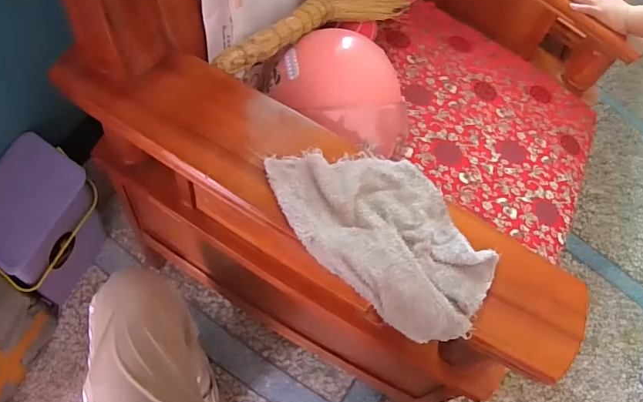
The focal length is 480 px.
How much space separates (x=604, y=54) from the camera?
79.2 centimetres

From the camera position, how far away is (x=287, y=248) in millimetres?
609

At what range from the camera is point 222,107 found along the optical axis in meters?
0.489

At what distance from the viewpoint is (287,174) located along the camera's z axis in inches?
18.57

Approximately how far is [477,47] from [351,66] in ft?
1.247

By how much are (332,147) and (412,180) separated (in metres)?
0.092

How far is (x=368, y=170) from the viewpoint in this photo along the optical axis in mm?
480

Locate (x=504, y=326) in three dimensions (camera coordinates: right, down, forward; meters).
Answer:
(0.171, 0.118, 0.412)

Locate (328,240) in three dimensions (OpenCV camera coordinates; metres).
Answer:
(0.006, 0.035, 0.419)

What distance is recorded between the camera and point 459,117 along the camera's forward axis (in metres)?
0.797

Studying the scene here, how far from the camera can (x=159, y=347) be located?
539mm

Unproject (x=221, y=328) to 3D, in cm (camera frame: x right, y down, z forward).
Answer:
(-22.2, 26.3, 97.7)

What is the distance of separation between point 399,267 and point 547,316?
172 millimetres

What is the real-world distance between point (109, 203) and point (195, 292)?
1.084 feet

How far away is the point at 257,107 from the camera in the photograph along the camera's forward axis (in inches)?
19.74

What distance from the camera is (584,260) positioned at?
1.181 metres
